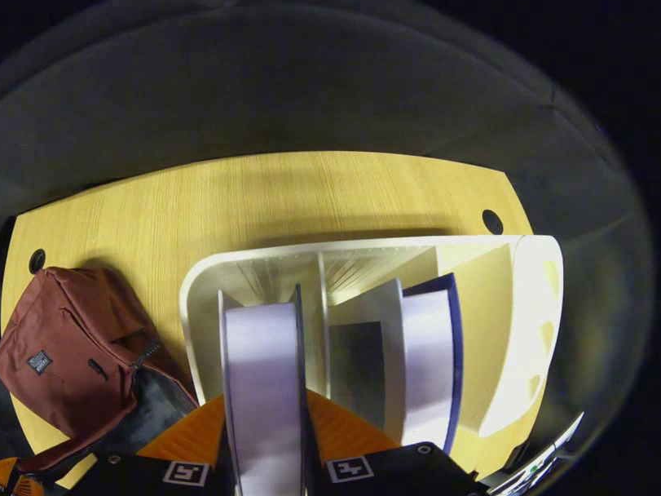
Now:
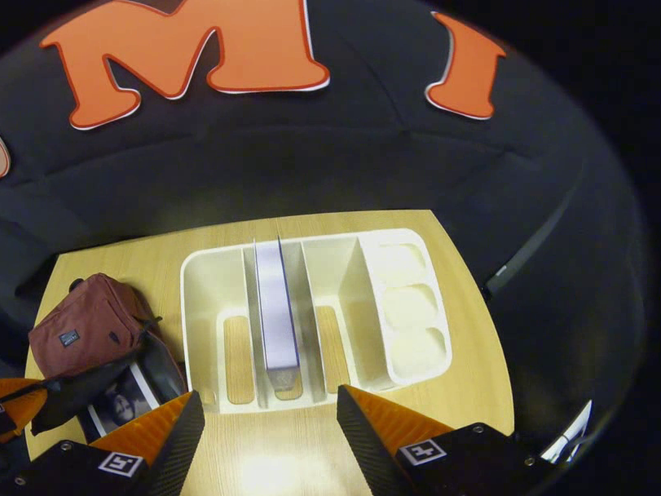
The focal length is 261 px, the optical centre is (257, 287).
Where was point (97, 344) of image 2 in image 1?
[77, 376]
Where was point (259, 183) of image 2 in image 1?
[319, 99]
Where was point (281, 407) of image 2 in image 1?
hidden
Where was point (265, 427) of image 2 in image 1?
hidden
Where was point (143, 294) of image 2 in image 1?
[123, 277]
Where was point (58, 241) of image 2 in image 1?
[4, 210]
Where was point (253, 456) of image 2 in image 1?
hidden
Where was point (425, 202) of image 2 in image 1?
[505, 166]
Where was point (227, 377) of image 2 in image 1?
hidden
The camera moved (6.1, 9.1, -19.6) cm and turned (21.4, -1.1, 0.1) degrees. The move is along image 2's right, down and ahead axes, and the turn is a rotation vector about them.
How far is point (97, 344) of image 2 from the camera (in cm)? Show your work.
In image 1: (77, 376)
Lens distortion: too large to triangulate
Depth ~ 38.6 cm
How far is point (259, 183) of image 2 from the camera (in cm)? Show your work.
In image 1: (319, 99)
Lens distortion: too large to triangulate
Depth ~ 44.7 cm
